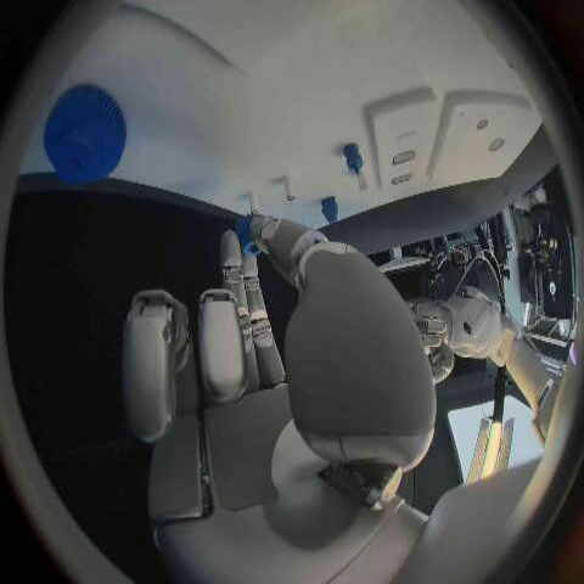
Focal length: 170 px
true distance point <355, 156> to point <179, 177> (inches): 5.8
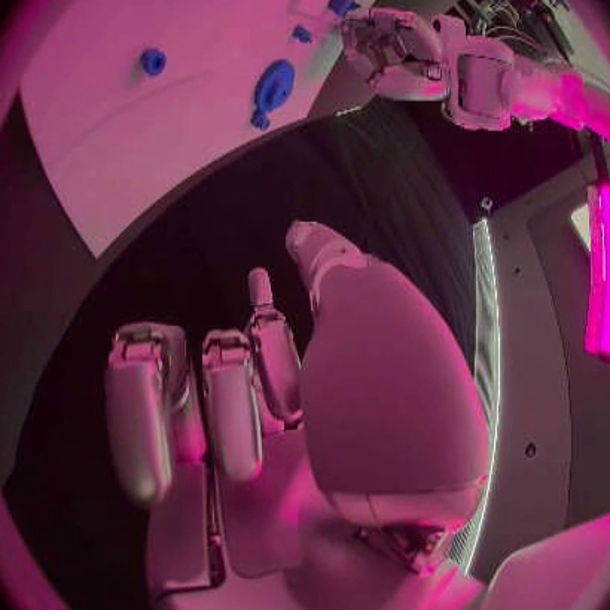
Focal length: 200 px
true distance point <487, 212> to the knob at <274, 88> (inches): 123.9
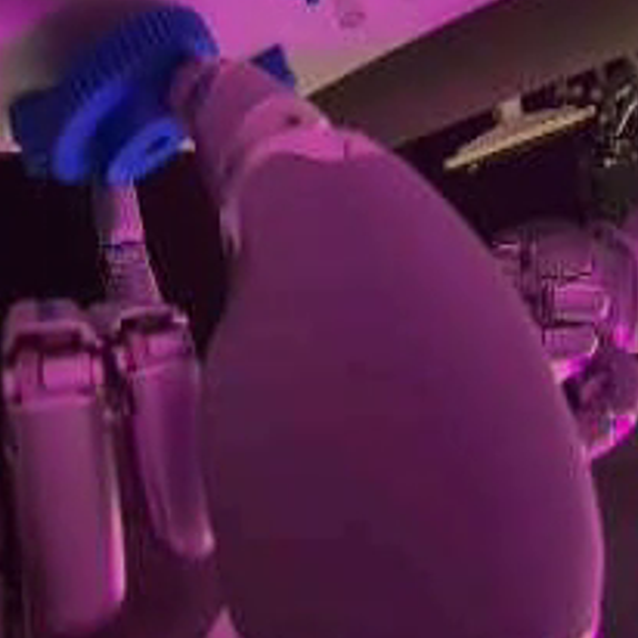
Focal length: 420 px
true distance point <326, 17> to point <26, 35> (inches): 4.4
